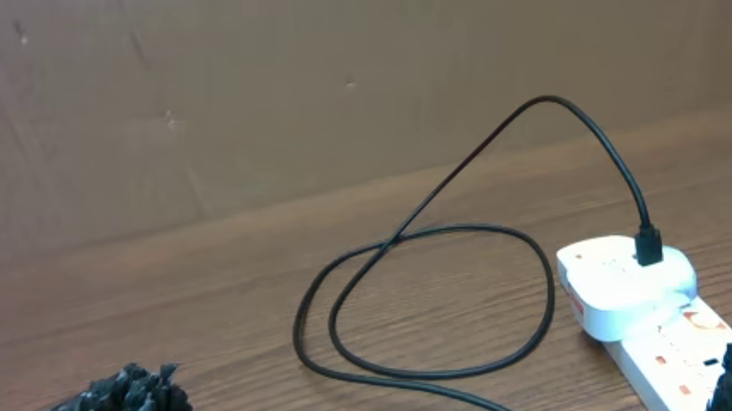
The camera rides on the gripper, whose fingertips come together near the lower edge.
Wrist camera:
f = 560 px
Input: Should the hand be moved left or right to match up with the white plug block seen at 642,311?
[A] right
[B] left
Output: [A]
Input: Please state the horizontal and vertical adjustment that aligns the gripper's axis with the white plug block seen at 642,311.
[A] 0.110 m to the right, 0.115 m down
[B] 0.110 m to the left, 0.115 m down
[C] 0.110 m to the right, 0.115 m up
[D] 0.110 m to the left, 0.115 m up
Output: [A]
